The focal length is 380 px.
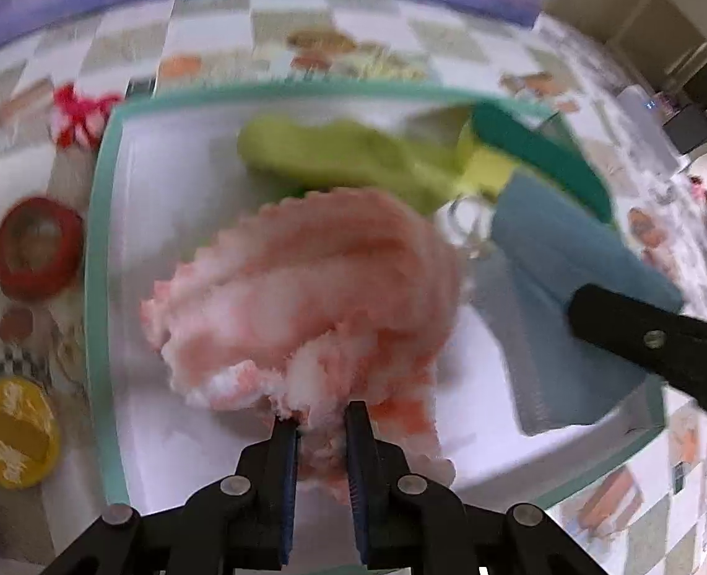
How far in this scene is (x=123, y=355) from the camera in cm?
14.3

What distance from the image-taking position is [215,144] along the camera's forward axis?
188 millimetres

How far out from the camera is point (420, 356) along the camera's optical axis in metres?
0.13

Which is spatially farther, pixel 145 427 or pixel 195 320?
pixel 145 427

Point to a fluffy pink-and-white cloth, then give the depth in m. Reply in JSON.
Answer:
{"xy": [311, 287], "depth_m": 0.121}

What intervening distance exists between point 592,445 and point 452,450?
102mm

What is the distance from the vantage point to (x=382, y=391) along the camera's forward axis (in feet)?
0.41

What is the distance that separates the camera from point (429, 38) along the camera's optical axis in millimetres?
272

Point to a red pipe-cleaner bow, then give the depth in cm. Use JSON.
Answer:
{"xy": [77, 114], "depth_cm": 15.9}

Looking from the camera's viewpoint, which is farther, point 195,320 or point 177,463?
point 177,463

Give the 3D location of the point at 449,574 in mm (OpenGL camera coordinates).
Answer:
(17, -47, -48)

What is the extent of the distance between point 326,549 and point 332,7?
1.240 ft

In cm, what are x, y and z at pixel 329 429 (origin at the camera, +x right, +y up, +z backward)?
(-0.7, -4.2, -10.8)

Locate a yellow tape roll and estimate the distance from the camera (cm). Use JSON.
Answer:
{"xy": [18, 429], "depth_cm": 10.7}

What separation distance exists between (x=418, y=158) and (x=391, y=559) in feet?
0.60

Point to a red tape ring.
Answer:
[36,246]

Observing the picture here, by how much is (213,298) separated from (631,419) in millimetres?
257

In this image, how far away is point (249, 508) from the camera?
6.7 centimetres

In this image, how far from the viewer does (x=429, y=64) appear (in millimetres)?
256

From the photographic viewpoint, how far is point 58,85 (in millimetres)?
186

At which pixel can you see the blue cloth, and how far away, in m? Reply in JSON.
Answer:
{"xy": [566, 261], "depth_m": 0.122}

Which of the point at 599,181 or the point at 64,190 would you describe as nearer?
the point at 64,190
